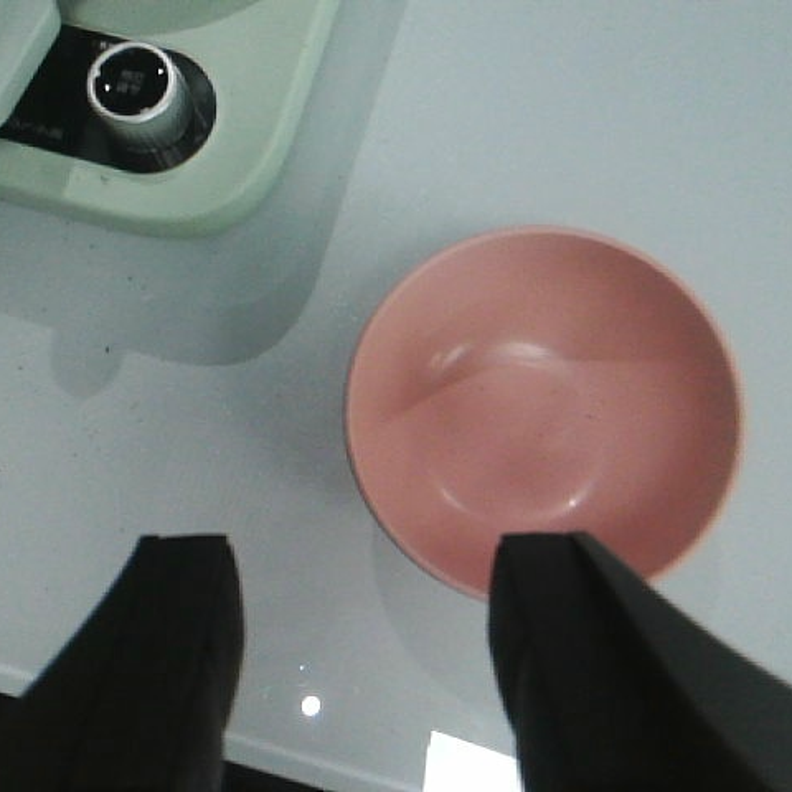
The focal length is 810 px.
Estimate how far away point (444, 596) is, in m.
0.329
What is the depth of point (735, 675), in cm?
7.6
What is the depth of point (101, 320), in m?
0.358
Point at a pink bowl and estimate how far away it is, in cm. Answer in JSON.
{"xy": [543, 386], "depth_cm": 33.2}
